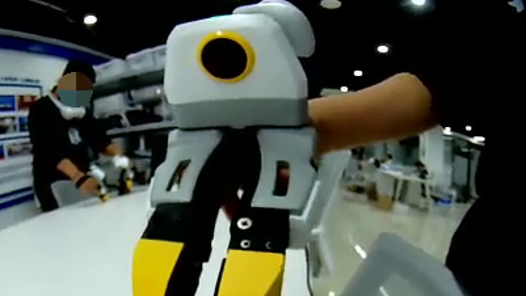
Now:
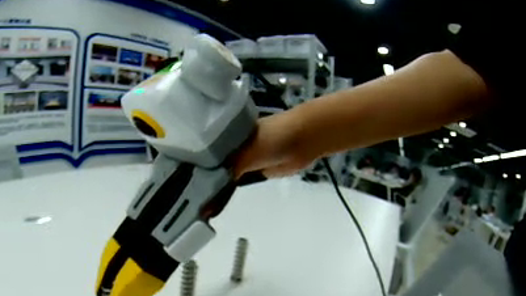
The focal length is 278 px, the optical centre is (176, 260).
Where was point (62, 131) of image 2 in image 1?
out of view
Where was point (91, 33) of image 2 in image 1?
out of view
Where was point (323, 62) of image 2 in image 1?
hidden
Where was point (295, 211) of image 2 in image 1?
hidden
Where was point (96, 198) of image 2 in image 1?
out of view
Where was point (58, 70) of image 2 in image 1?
out of view
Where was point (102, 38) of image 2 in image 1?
out of view
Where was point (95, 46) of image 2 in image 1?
out of view
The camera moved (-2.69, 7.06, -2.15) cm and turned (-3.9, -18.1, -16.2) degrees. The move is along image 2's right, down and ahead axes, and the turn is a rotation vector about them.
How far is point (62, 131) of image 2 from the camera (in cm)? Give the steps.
Same point in image 1: out of view, so can't triangulate
Depth: about 201.9 cm
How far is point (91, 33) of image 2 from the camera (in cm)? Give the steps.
Same point in image 1: out of view, so can't triangulate
Depth: about 172.9 cm
